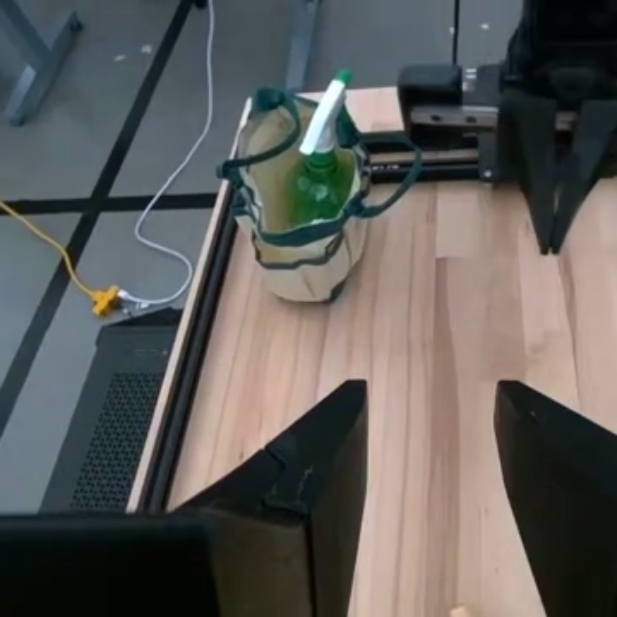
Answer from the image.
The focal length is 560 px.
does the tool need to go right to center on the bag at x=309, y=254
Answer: No.
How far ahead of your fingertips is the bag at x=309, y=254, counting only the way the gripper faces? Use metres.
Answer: Roughly 0.41 metres.
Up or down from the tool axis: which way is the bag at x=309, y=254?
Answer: Down.
